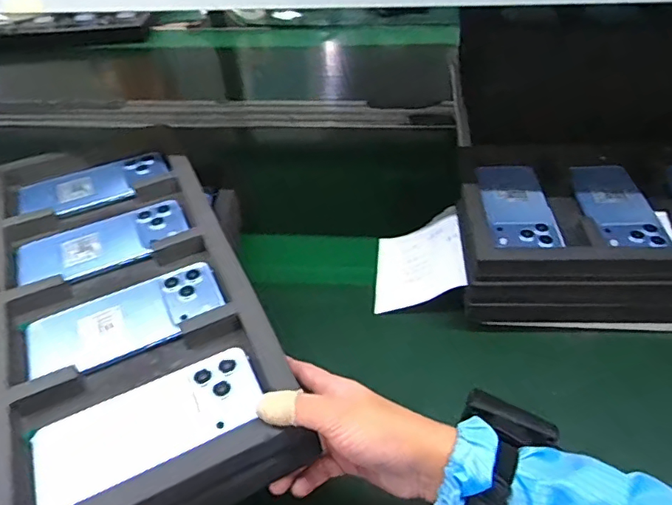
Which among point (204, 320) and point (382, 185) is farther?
point (382, 185)

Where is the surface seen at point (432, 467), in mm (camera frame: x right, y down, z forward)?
(66, 146, 362)

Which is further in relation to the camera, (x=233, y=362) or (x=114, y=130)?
(x=114, y=130)

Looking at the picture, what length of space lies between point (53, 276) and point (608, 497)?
1.581 ft

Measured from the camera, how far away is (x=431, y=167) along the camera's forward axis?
884 millimetres

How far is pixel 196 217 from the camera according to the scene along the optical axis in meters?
0.549

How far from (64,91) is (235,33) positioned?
3.593 feet

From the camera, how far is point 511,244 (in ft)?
1.800

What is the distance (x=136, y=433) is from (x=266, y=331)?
119 mm

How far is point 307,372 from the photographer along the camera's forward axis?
0.444 metres

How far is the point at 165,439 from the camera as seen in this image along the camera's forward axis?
394mm

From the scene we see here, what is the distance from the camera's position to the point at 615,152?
62.1 centimetres

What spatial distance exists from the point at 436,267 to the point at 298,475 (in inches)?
11.90

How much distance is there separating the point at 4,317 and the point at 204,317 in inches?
6.47

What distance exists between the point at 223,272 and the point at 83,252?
0.151 m

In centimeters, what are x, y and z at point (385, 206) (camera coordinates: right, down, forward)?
(9.0, -8.5, 97.3)

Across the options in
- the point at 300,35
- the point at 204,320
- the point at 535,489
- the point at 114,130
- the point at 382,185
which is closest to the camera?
the point at 535,489

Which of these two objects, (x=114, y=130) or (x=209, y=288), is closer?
(x=209, y=288)

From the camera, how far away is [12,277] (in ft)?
1.642

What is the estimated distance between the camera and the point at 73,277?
1.662 feet

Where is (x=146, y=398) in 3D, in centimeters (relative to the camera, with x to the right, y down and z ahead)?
(-14.5, 11.2, 41.7)

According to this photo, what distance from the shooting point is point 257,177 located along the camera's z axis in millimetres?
1055

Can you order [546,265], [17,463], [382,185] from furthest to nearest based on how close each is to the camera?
[382,185] > [546,265] > [17,463]
